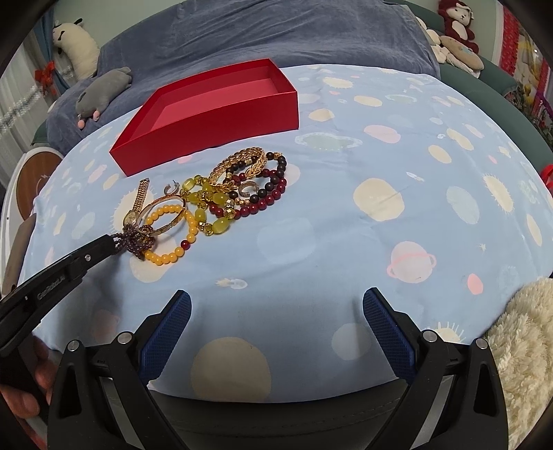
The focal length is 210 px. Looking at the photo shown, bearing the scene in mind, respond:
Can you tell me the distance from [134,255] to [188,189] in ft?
0.280

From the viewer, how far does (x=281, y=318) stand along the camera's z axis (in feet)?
0.420

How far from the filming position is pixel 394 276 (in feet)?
0.434

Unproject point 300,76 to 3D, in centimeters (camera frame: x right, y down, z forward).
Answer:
(4.7, -32.7, 36.0)

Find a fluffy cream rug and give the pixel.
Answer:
(518, 332)

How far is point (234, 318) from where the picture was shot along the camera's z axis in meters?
0.131

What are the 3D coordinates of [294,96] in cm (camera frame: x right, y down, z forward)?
(1.9, -14.7, 19.6)

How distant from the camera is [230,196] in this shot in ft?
0.590

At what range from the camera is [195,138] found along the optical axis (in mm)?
219

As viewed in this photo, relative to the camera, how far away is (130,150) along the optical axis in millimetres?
203

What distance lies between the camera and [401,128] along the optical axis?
227 mm

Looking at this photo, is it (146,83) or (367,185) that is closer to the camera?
(367,185)

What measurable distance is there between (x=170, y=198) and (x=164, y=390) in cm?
17.6

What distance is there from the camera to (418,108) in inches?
10.38

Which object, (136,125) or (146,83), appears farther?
(146,83)

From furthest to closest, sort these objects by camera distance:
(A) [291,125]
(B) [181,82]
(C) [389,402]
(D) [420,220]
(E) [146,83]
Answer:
1. (E) [146,83]
2. (B) [181,82]
3. (A) [291,125]
4. (D) [420,220]
5. (C) [389,402]

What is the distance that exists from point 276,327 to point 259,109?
0.209m

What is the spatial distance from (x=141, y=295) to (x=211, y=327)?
7.0 centimetres
